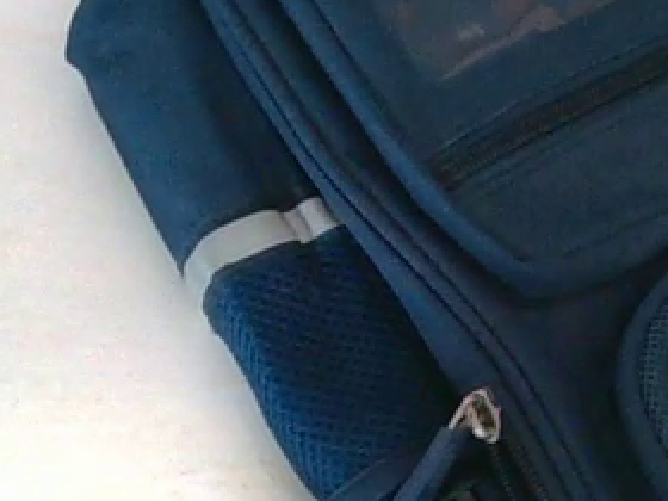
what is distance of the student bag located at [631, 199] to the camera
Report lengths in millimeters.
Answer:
239 millimeters
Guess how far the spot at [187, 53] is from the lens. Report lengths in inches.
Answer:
10.5 inches
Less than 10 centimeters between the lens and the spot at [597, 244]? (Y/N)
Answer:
N
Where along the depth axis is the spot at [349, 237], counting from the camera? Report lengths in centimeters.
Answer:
25.5 centimeters
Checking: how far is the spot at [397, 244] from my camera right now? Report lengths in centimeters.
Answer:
23.6 centimeters
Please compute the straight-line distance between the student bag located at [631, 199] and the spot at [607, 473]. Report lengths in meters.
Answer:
0.072 meters
